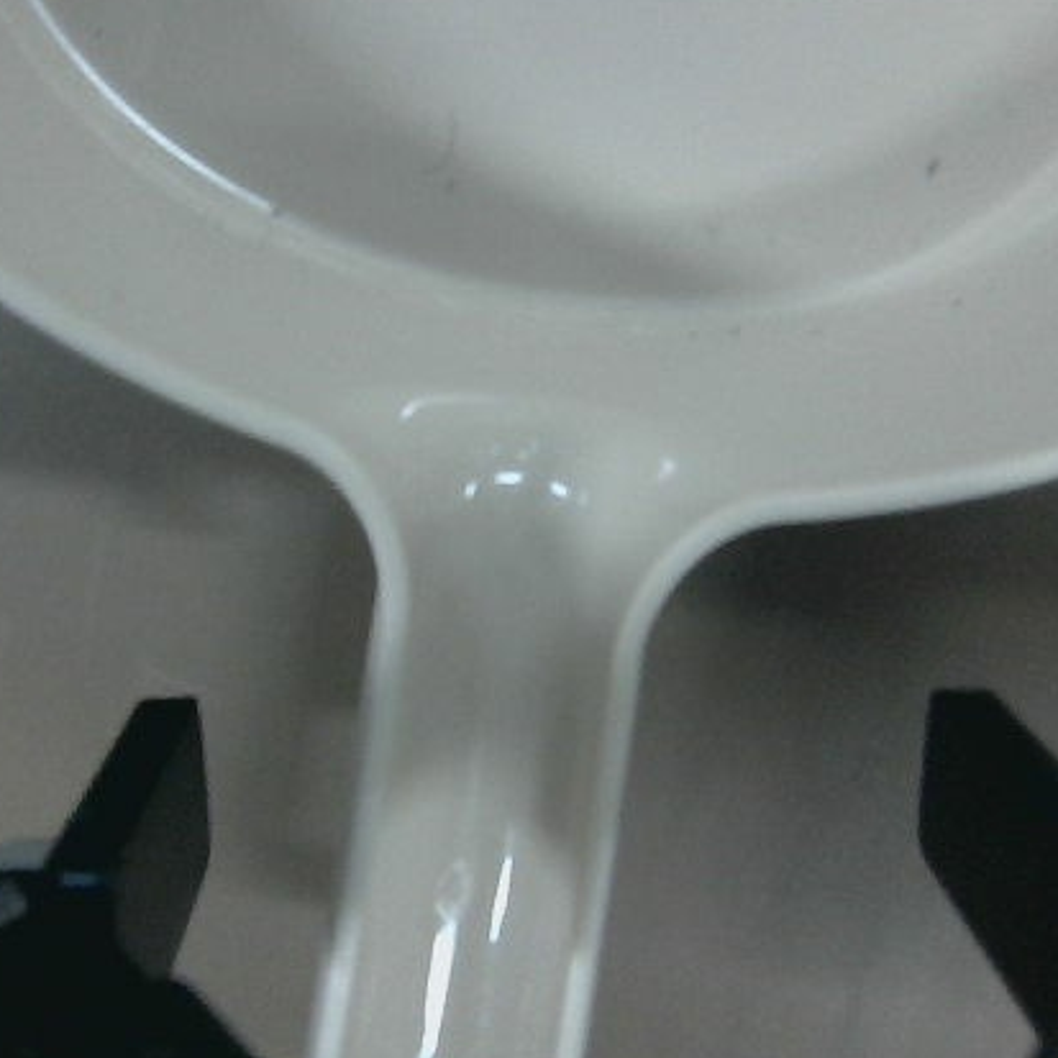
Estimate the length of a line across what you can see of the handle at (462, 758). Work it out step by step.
Physical size ~ 3.5 cm
Edge pixels: (365, 747), (620, 776)
Apparent size = sqrt((620 - 365)**2 + (776 - 747)**2) = 257 px
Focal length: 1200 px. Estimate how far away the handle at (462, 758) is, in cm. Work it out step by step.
Distance from the camera = focal length * physical size / apparent size = 1200 * 3.5 / 257 = 16.3 cm
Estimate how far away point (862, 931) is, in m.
0.221
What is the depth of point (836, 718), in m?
0.210
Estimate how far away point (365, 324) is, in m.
0.174
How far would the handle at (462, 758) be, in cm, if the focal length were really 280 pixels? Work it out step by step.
Distance from the camera = focal length * physical size / apparent size = 280 * 3.5 / 257 = 3.8 cm
